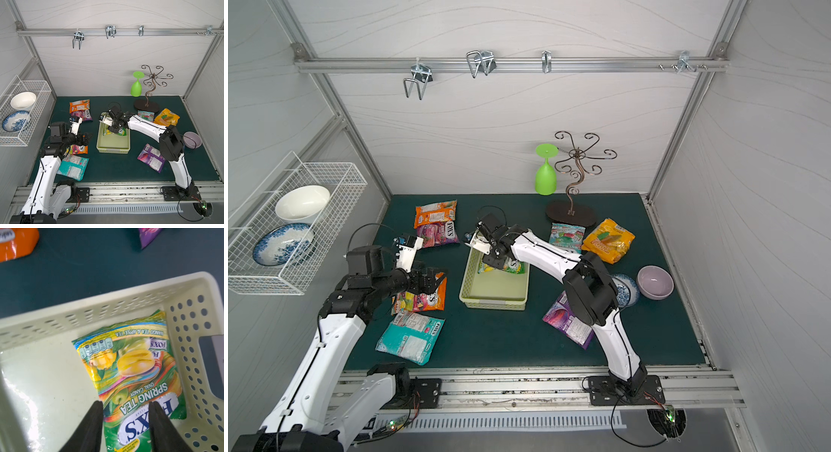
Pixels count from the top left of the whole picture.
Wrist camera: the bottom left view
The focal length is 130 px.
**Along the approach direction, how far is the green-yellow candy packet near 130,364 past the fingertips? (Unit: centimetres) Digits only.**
7.1

